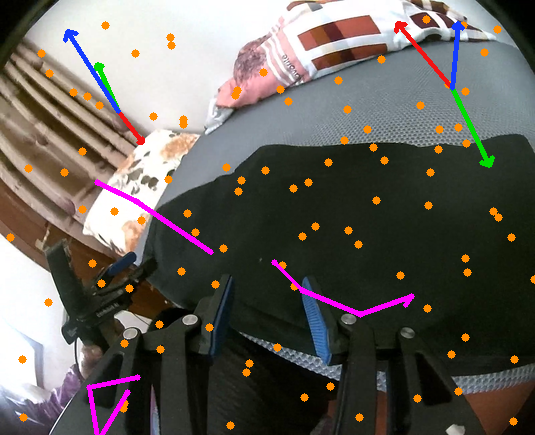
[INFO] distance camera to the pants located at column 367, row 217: 0.138 m
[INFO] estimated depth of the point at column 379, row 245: 0.124 m
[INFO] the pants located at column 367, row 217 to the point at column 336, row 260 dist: 0.039 m
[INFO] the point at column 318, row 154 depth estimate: 0.209 m
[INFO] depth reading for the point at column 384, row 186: 0.140 m
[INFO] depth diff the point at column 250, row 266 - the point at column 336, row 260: 0.054 m
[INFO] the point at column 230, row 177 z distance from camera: 0.292 m
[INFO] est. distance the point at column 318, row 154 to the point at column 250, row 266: 0.137 m
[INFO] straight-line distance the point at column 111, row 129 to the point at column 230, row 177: 1.062 m
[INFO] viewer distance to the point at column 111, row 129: 0.804 m
